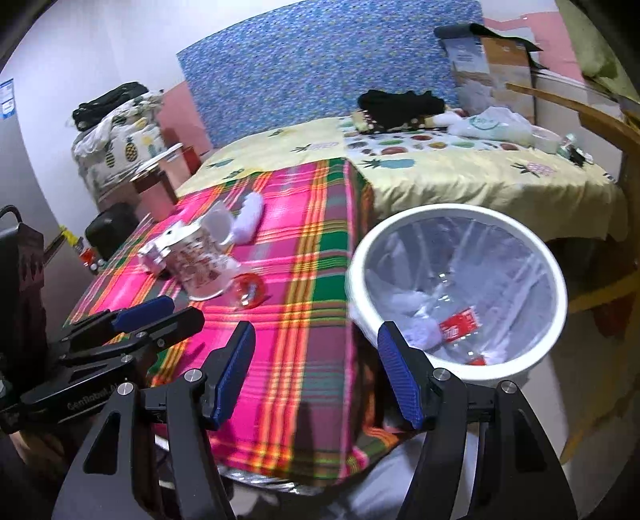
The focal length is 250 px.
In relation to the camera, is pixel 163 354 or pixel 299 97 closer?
pixel 163 354

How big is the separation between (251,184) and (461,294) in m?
0.461

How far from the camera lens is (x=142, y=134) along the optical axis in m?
0.887

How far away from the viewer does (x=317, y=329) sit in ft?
0.695

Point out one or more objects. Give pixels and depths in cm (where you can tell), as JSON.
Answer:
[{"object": "cola bottle", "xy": [458, 324], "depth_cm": 27.7}, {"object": "white bin", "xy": [556, 280]}]

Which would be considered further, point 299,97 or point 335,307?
point 299,97

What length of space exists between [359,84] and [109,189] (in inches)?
58.64

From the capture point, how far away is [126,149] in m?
0.830

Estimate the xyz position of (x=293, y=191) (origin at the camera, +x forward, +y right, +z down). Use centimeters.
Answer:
(43.8, -3.5, -13.5)

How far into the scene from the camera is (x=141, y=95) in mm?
809

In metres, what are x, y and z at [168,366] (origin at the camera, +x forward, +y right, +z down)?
(0.209, -0.149, 0.104)

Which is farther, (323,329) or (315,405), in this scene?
(323,329)

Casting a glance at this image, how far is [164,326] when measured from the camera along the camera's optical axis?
130 mm

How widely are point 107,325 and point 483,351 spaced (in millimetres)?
441

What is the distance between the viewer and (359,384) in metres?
0.195

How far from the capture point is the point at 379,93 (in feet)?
3.089

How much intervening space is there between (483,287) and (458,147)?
24.79 inches

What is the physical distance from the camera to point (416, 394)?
66 mm
